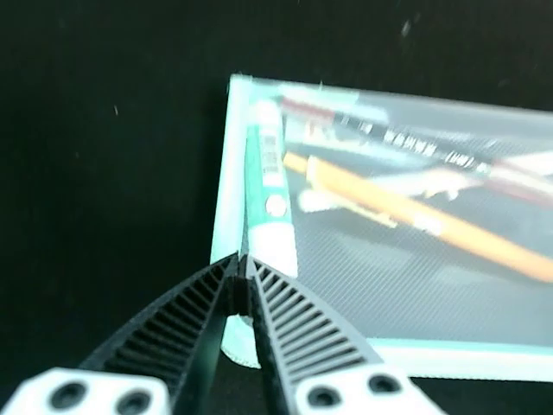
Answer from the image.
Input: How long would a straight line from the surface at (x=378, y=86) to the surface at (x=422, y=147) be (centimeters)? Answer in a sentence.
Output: They're about 4.3 cm apart.
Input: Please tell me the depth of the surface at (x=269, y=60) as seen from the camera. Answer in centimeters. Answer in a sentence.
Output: The surface at (x=269, y=60) sits about 20.9 cm away.
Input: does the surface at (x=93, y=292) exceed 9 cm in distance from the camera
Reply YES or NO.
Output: YES.
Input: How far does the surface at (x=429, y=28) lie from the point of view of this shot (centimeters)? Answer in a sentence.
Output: I'd say 22.6 cm.
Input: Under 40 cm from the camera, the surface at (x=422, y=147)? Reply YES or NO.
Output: YES.
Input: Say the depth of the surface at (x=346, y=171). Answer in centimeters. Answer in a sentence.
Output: The surface at (x=346, y=171) sits about 18.7 cm away.
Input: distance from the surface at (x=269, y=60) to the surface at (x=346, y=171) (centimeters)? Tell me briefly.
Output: 7.4 cm
